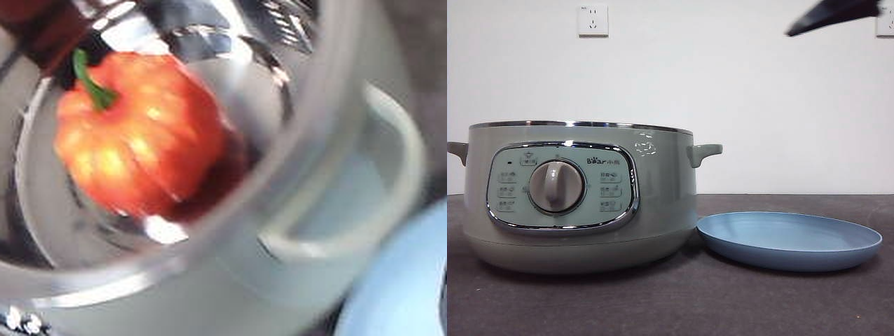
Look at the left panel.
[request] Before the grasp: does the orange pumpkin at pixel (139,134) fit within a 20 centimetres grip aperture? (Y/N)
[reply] Y
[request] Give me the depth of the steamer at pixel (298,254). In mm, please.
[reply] 278 millimetres
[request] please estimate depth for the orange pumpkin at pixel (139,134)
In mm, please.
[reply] 350 millimetres
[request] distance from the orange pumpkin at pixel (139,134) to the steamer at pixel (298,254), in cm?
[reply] 10.4 centimetres
